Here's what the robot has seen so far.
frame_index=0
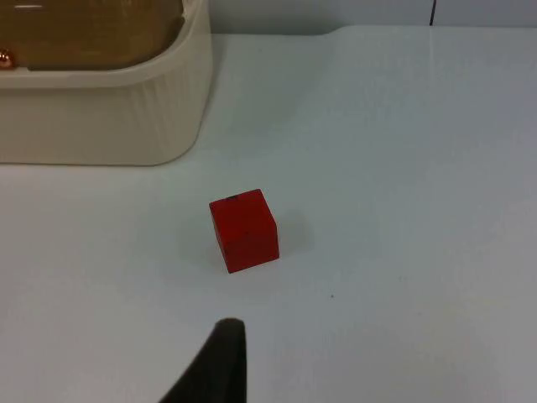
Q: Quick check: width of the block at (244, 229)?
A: about 0.050 metres
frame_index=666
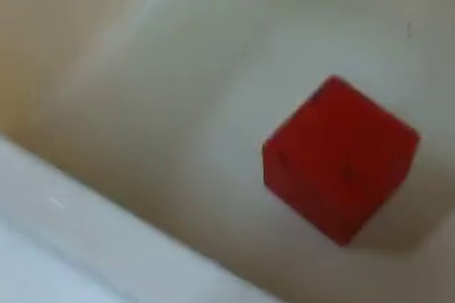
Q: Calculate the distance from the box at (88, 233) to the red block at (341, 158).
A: about 0.136 metres
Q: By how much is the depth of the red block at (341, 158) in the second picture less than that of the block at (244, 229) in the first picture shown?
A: 0.061 metres
